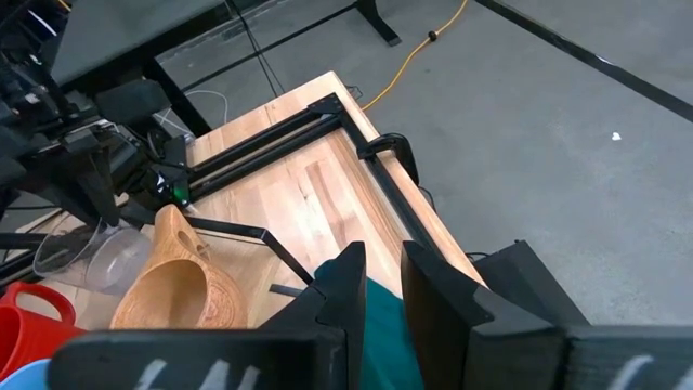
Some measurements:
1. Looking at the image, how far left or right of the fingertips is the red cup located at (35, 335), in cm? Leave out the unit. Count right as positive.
-26.3
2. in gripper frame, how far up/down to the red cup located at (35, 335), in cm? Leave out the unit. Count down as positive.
14.5
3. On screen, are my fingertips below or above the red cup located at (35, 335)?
above
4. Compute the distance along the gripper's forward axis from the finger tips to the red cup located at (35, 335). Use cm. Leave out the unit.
12.3
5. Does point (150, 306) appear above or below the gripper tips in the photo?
below
